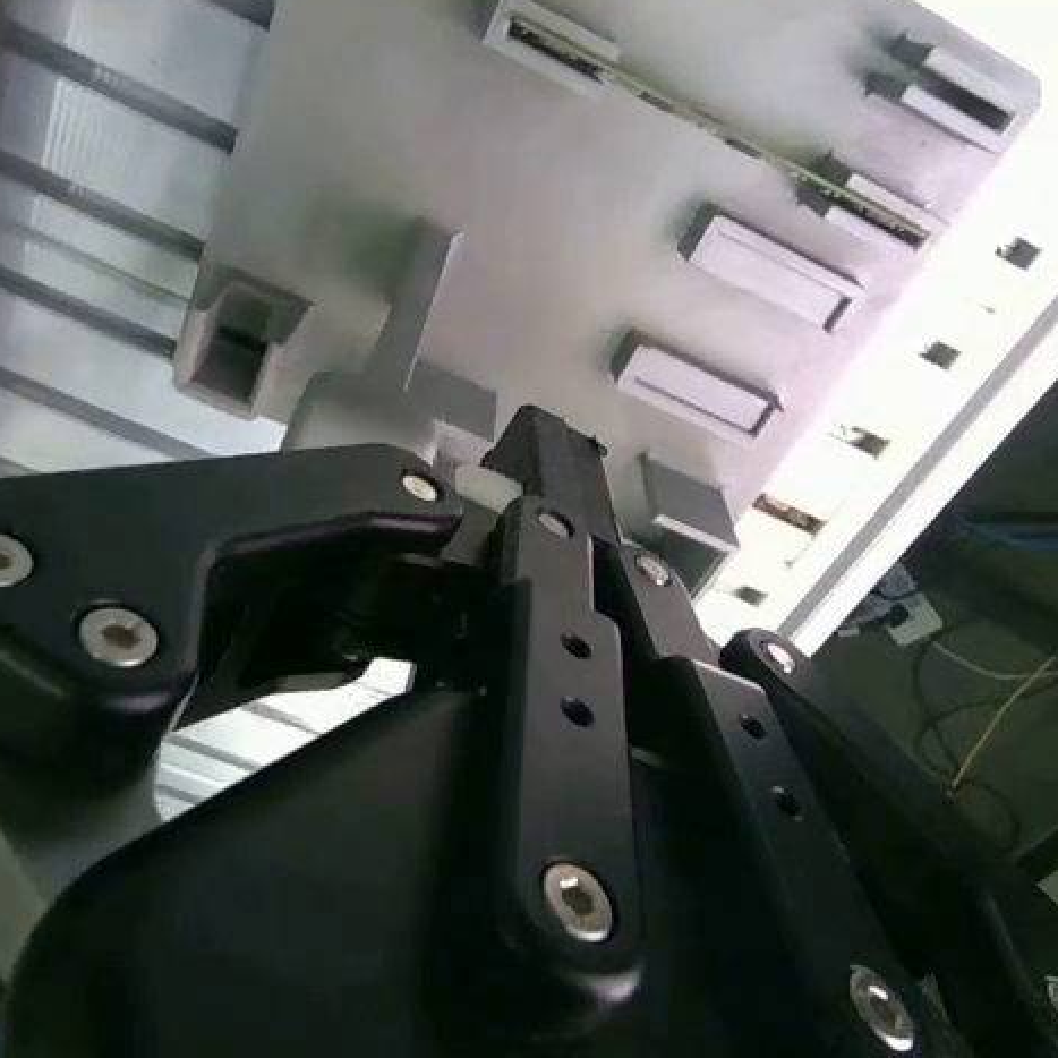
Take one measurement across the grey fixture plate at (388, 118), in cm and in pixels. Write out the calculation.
Actual size ≈ 21.7 cm
Edge pixels: (253, 101), (898, 294)
Size in the image = sqrt((898 - 253)^2 + (294 - 101)^2) = 673 px
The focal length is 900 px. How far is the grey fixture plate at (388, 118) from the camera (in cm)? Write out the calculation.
Distance = focal length * actual size / size in the image = 900 * 21.7 / 673 = 29.0 cm
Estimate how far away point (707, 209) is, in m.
0.281
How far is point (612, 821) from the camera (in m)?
0.075
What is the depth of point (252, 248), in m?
0.299
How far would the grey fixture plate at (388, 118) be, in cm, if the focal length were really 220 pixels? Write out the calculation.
Distance = focal length * actual size / size in the image = 220 * 21.7 / 673 = 7.1 cm
